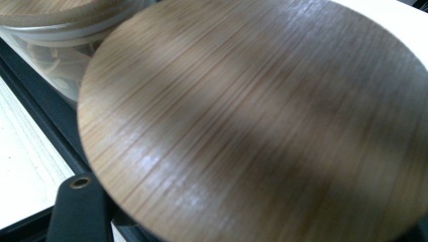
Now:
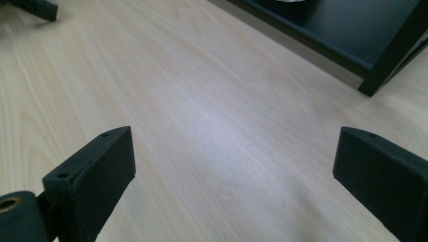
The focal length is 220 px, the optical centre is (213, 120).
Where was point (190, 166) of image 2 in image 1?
out of view
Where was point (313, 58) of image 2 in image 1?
out of view
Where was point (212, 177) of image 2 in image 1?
out of view
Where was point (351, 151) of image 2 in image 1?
on the gripper
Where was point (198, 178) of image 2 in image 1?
out of view
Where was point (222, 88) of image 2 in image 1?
out of view
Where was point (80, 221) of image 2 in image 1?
on the gripper
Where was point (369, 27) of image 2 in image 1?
out of view
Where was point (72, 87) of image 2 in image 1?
out of view
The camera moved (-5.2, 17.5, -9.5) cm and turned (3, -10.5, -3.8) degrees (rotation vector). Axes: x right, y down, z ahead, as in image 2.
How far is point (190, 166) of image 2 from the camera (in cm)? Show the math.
In image 1: out of view, so can't triangulate
Depth ≈ 14.2 cm
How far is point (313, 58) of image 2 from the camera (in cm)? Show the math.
In image 1: out of view, so can't triangulate
Depth ≈ 17.8 cm
